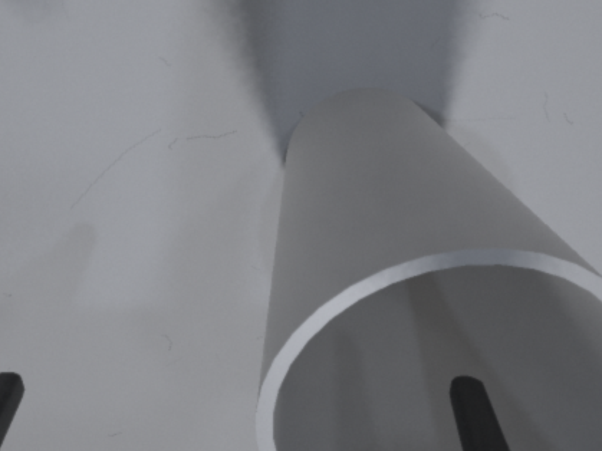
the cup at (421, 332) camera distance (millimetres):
183
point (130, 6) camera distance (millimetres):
188
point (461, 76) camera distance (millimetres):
205
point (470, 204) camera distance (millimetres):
119
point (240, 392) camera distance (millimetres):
266
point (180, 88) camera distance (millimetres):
201
